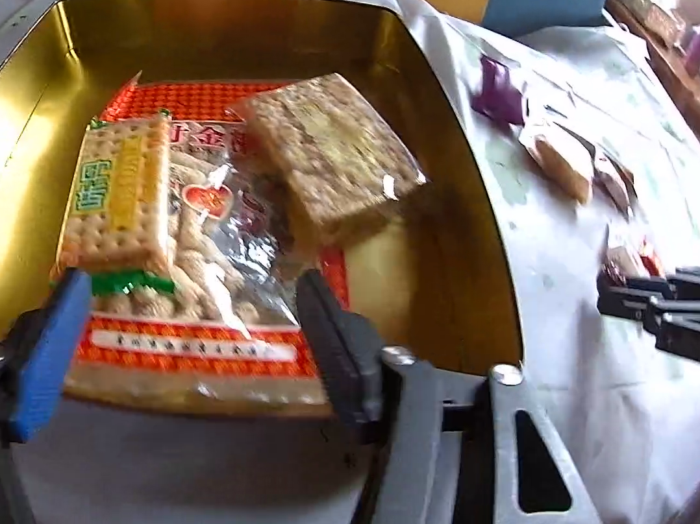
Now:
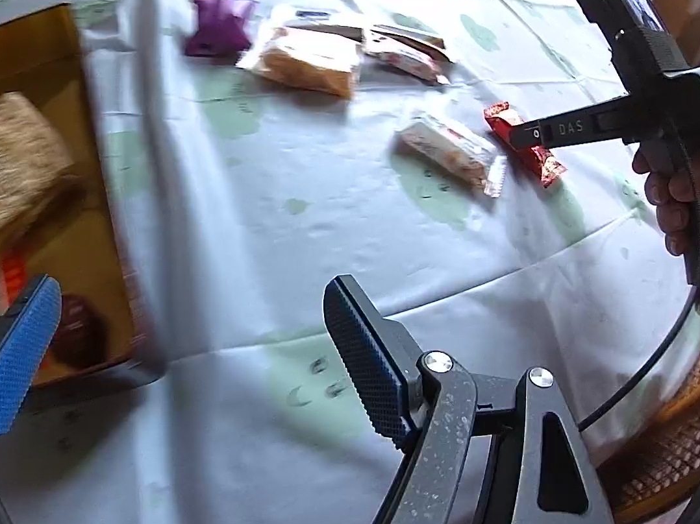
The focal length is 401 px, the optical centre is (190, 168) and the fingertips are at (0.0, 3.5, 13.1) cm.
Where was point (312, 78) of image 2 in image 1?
[564, 176]
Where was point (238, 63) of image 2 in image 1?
[519, 138]
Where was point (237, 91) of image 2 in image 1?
[511, 161]
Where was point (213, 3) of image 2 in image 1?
[503, 71]
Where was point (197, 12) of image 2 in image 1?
[483, 72]
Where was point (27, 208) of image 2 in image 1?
[380, 208]
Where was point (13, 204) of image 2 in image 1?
[367, 199]
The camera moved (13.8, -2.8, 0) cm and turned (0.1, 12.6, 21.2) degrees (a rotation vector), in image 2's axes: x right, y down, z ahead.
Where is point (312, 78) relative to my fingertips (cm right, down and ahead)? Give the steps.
In image 1: (564, 176)
Lens distortion: too large to triangulate
Depth ≈ 26.4 cm
Right of the camera ≈ 8.4 cm
Down from the camera ≈ -6.3 cm
Offset = (right, down, depth) - fingertips = (8.4, -6.3, 26.4) - (0.0, 3.5, 13.1) = (8.4, -9.8, 13.3) cm
Would closing now pinch that exact spot? no
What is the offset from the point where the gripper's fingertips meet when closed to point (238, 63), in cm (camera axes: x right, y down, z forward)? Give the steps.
In image 1: (519, 138)
Lens distortion: too large to triangulate
Depth ≈ 27.8 cm
Right of the camera ≈ 3.4 cm
Down from the camera ≈ -7.5 cm
Offset = (right, down, depth) - fingertips = (3.4, -7.5, 27.8) - (0.0, 3.5, 13.1) = (3.4, -11.0, 14.7) cm
Would closing now pinch that exact spot? no
